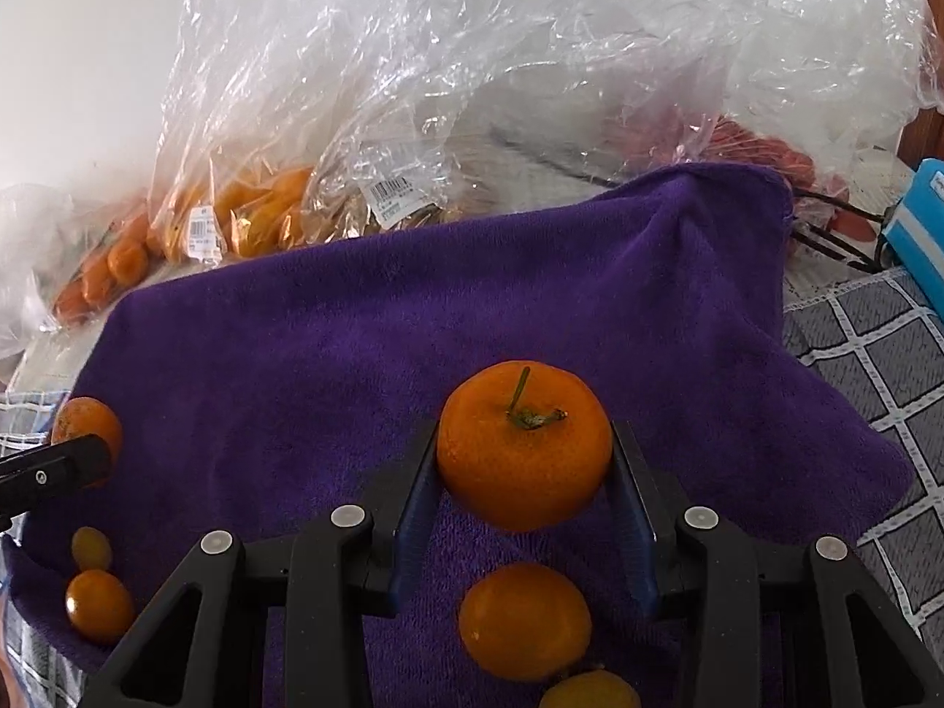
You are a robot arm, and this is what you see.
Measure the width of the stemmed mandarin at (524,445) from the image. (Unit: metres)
Maybe 0.042 metres.
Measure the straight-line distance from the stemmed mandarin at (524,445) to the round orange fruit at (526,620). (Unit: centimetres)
Around 4.4 centimetres, point to point.
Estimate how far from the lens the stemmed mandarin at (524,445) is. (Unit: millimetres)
I'd estimate 96 millimetres.
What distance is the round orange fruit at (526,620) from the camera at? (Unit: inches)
Estimated at 3.5 inches.
